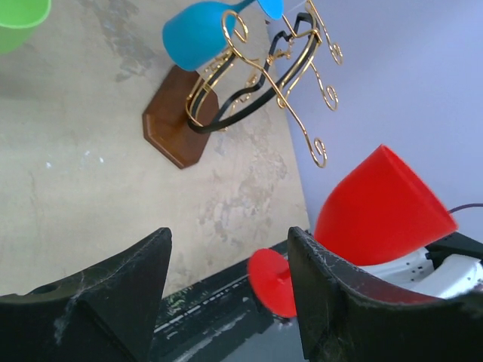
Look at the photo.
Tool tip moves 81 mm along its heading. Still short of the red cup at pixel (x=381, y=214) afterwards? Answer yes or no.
no

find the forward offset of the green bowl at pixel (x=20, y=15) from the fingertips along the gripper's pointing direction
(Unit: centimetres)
22.4 cm

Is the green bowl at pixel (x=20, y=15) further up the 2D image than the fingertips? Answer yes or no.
yes

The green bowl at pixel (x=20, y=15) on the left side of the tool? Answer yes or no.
yes

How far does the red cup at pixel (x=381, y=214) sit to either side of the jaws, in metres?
right by 0.111 m

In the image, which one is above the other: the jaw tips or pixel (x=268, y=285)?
the jaw tips

